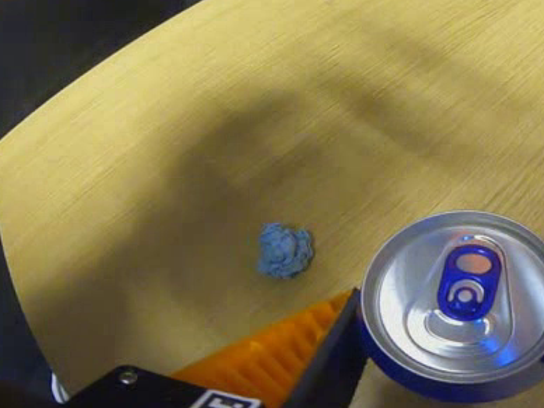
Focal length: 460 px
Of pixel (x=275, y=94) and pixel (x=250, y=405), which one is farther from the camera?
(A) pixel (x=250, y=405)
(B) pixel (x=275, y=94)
(B)
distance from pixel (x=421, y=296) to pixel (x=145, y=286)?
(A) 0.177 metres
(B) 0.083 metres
(A)
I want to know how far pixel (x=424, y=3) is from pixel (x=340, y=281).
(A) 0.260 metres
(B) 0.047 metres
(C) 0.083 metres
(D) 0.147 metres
(A)
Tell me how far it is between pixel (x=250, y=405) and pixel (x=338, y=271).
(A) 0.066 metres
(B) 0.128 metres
(B)
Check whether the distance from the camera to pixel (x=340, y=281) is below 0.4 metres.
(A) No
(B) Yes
(B)
